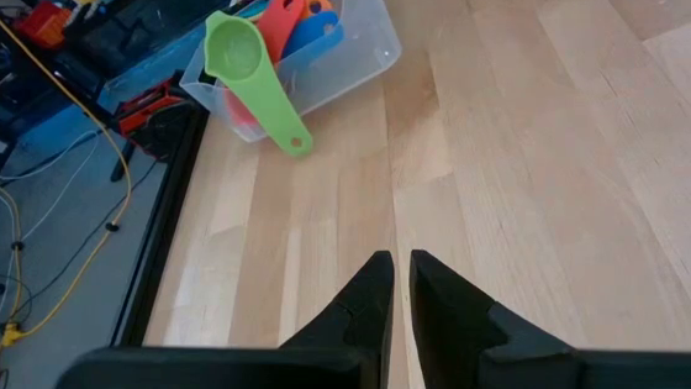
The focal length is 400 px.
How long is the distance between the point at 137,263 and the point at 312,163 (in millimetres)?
200

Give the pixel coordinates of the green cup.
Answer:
(244, 68)

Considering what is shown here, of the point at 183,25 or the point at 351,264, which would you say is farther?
the point at 183,25

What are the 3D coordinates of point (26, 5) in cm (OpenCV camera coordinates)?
(-185.0, -109.7, 238.5)

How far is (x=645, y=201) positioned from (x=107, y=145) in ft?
12.23

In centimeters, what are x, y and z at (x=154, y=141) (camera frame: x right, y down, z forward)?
(-104.3, -29.1, 223.0)

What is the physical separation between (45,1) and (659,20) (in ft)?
8.52

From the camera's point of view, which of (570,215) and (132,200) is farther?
(132,200)

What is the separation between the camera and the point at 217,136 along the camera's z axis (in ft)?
1.58

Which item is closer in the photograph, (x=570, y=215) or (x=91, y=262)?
(x=570, y=215)

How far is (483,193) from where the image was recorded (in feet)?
0.85

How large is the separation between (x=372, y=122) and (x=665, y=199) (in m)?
0.22

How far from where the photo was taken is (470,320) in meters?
0.07

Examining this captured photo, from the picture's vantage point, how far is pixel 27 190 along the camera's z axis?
3.65 metres

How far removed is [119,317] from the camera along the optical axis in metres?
0.36

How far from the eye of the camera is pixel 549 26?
0.31 meters

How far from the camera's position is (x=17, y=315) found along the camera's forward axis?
2.46 meters

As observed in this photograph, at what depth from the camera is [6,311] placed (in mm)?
2543
